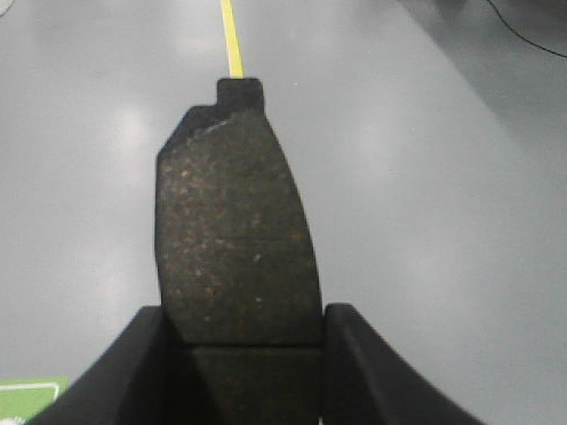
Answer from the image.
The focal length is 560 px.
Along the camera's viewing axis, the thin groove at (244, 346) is 0.12 m out.
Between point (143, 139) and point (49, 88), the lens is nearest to point (143, 139).
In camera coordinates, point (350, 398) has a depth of 0.10 m.
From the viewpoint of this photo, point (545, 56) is 2.77 m away.
